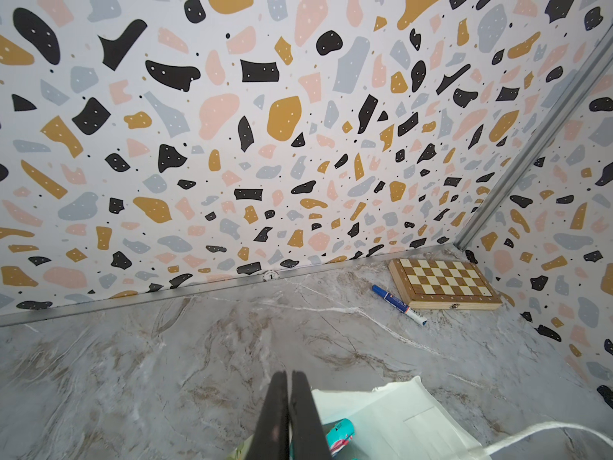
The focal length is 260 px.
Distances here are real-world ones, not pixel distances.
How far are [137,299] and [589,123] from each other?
999 millimetres

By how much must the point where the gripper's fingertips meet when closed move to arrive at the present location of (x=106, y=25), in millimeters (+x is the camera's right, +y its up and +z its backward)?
(-206, 256, -175)

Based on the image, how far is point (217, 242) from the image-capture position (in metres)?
0.509

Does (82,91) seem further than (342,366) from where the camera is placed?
No

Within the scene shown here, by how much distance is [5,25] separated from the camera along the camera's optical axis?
0.789 ft

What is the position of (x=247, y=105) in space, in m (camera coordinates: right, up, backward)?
(-0.086, 0.167, -0.374)

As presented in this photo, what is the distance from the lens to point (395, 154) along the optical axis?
540 mm

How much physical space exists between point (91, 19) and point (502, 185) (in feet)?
2.860

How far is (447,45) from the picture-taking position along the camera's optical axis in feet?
1.420

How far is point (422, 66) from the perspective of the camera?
1.441ft

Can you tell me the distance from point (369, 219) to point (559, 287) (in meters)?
0.474

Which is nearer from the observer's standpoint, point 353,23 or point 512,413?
point 353,23

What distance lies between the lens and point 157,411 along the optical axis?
369mm

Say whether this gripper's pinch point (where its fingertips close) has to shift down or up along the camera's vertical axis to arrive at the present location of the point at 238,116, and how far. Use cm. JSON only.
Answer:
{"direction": "up", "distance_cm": 20.8}

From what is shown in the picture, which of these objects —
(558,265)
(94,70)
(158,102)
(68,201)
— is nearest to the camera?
(94,70)

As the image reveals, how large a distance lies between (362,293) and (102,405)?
51.2 centimetres

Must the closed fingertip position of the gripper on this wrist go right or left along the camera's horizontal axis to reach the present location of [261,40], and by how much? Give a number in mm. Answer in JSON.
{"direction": "left", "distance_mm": 53}

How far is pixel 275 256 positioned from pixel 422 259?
412mm

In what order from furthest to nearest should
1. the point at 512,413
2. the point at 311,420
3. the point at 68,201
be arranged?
the point at 512,413 > the point at 68,201 > the point at 311,420

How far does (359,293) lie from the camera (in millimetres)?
605

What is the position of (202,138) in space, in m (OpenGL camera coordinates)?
(-0.155, 0.126, -0.377)

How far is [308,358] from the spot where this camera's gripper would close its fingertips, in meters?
0.416

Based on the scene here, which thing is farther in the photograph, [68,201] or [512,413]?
[512,413]

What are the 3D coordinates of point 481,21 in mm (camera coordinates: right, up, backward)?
(271, 303, -429)

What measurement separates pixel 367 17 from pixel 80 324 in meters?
0.650

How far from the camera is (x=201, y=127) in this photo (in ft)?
1.202

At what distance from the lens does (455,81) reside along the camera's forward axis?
1.574 ft
